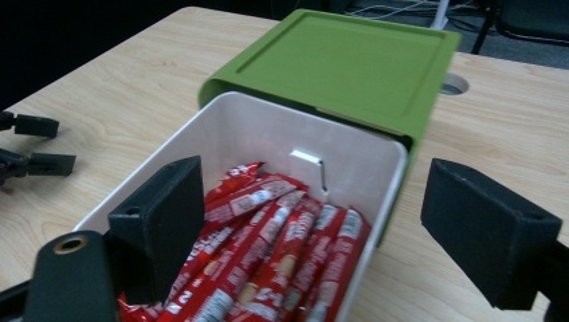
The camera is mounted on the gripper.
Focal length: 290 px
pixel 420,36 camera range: 22.0 centimeters
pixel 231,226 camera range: 19.9 centimeters
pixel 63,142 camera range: 37.2 centimeters
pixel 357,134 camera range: 17.0 centimeters
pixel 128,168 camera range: 33.4 centimeters
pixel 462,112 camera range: 33.9 centimeters
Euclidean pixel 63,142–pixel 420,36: 42.1 centimeters
